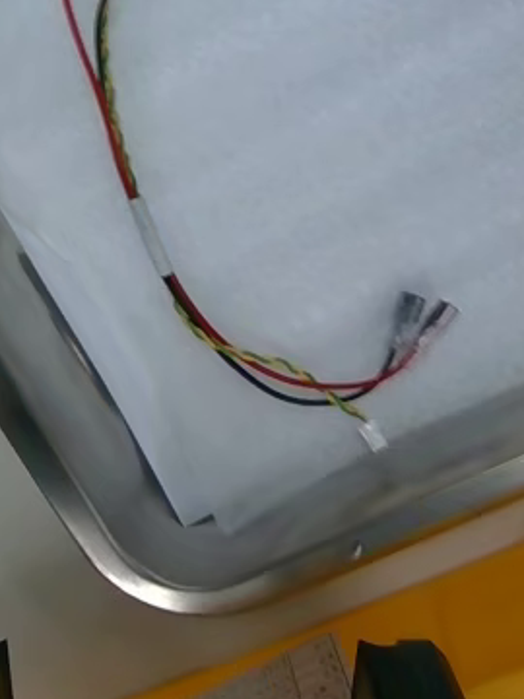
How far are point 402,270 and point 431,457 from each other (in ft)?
0.179

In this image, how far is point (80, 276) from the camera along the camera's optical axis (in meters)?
0.223

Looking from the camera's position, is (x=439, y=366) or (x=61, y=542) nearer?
(x=439, y=366)

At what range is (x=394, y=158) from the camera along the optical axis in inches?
8.40

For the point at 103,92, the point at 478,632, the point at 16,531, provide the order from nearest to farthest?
the point at 103,92 → the point at 478,632 → the point at 16,531

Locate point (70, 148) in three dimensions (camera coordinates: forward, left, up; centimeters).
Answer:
(21.1, 5.4, 5.7)

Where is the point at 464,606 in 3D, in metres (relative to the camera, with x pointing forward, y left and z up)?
(0.241, -0.060, -0.076)

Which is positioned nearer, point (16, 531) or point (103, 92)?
point (103, 92)

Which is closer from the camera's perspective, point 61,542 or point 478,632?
point 478,632

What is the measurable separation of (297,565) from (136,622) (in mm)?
76

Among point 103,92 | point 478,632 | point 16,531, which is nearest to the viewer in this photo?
point 103,92

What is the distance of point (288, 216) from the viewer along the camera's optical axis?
0.218 meters

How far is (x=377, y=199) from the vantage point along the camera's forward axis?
0.711ft

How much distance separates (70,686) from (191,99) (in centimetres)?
21.2

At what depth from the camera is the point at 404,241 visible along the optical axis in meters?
0.221

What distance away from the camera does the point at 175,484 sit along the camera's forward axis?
24.5cm

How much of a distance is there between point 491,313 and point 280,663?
0.429ft

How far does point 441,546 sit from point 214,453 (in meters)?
0.081

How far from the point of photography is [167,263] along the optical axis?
0.222m

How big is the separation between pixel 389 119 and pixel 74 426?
0.125 metres

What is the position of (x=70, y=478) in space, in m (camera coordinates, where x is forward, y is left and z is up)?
(0.220, 0.055, -0.037)

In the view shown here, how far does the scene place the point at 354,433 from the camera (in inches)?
9.38

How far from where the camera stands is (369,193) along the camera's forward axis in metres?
0.216
